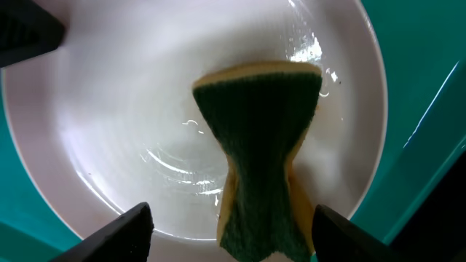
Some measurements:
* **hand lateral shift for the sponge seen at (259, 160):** 12 millimeters to the right
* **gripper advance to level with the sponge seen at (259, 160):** 15 millimeters
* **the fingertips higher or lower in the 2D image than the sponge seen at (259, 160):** lower
